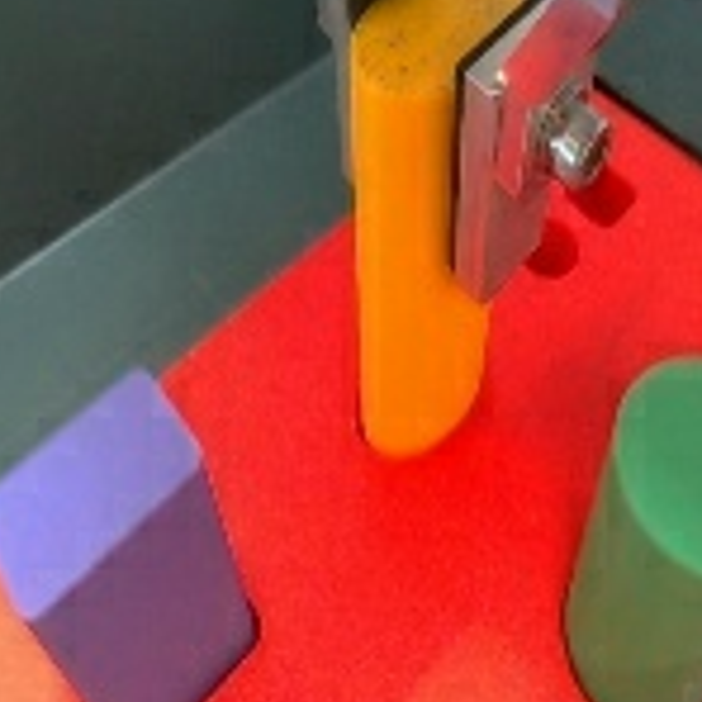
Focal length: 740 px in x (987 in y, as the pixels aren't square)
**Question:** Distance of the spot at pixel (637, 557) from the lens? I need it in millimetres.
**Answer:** Maybe 117 millimetres.

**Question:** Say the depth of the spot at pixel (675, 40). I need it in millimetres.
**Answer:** 296 millimetres.

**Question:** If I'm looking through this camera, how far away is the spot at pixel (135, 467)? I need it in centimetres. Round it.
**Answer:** Estimated at 12 centimetres.

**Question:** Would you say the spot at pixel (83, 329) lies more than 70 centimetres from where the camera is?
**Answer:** No

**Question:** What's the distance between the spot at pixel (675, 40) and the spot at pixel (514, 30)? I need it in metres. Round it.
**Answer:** Just about 0.22 metres.

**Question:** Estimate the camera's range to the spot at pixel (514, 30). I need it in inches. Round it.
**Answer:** The camera is 5 inches from the spot at pixel (514, 30).

